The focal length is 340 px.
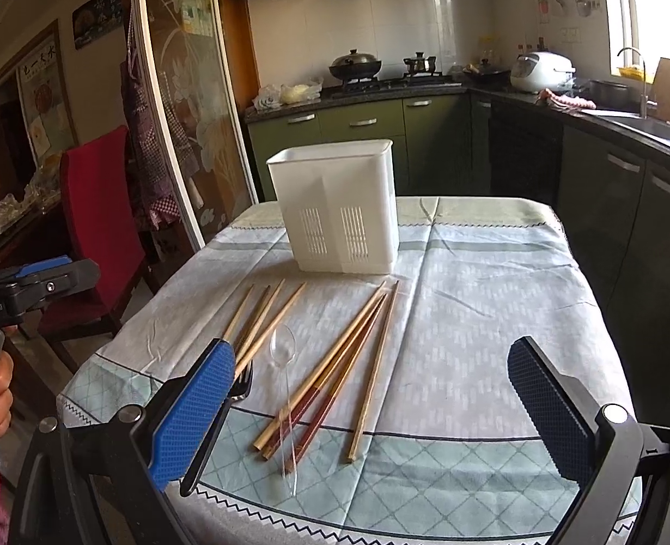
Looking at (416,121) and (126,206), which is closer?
(126,206)

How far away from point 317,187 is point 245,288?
7.03 inches

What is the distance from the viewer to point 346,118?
169.1 centimetres

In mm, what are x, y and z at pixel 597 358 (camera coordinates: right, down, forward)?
(247, 88, 241)

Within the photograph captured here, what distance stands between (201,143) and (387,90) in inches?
41.81

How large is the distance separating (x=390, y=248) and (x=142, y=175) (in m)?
1.24

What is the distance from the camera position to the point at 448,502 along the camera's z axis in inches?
7.33

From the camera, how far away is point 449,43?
6.050 feet

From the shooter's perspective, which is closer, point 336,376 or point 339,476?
point 339,476

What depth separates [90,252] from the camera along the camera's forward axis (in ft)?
2.95

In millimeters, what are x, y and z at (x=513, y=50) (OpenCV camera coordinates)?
(1127, -1424, 1586)

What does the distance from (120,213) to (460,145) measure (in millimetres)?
1782

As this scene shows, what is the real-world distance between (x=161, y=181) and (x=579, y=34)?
6.982 ft

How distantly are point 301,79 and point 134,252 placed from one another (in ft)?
5.18

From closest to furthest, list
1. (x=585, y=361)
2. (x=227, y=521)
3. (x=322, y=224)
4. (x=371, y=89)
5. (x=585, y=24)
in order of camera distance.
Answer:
(x=227, y=521)
(x=585, y=361)
(x=322, y=224)
(x=585, y=24)
(x=371, y=89)

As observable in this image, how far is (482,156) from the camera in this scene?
64.49 inches

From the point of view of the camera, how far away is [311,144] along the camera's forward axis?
177.9 centimetres

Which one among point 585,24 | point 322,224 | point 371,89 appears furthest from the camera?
point 371,89

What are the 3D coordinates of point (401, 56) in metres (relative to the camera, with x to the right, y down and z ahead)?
(0.428, -1.471, 1.918)

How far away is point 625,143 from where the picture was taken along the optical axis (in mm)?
583

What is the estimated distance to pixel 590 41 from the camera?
99.2cm

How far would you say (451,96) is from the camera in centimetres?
159.5
